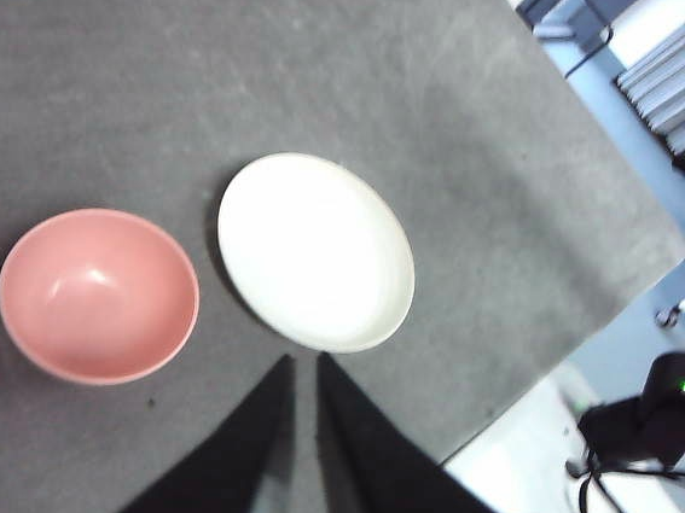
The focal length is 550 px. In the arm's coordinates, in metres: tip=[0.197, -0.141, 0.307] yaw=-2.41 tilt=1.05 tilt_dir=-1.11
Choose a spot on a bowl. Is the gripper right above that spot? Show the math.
Bowl: pixel (98, 293)
Where the gripper would land: below the picture
Error right in the picture ≈ -0.042 m
Error up in the picture ≈ 0.156 m
Picture right, in the arm's axes = (cos(yaw), sin(yaw)) = (cos(-2.41), sin(-2.41)) = (-0.744, -0.668)
Picture up, in the arm's axes = (-sin(yaw), cos(yaw)) = (0.668, -0.744)
Move = error right × picture right + error up × picture up = -0.042 × (-0.744, -0.668) + 0.156 × (0.668, -0.744) = (0.135, -0.088) m
Target = tip + move = (0.197, -0.141) + (0.135, -0.088) = (0.332, -0.229) m
Length of the move = √(0.135² + (-0.088)²) = 0.161 m
Lined up (within 0.02 m)? 0.161 ≥ 0.02, so no
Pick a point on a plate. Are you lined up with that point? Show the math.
Plate: pixel (314, 250)
Where the gripper would land: below the picture
Error right in the picture ≈ 0.136 m
Error up in the picture ≈ 0.249 m
Picture right, in the arm's axes = (cos(yaw), sin(yaw)) = (cos(-2.41), sin(-2.41)) = (-0.744, -0.668)
Picture up, in the arm's axes = (-sin(yaw), cos(yaw)) = (0.668, -0.744)
Move = error right × picture right + error up × picture up = 0.136 × (-0.744, -0.668) + 0.249 × (0.668, -0.744) = (0.065, -0.276) m
Target = tip + move = (0.197, -0.141) + (0.065, -0.276) = (0.262, -0.417) m
Length of the move = √(0.065² + (-0.276)²) = 0.284 m
Lined up (within 0.02 m)? 0.284 ≥ 0.02, so no
